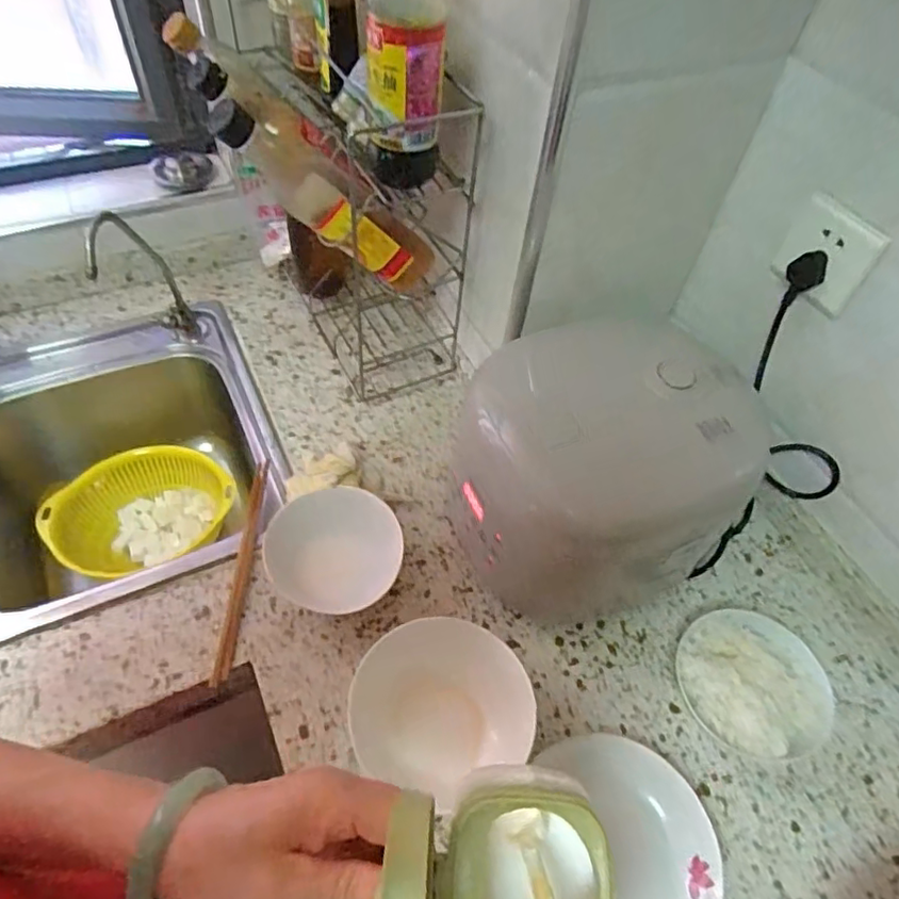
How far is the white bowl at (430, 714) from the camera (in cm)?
54.7
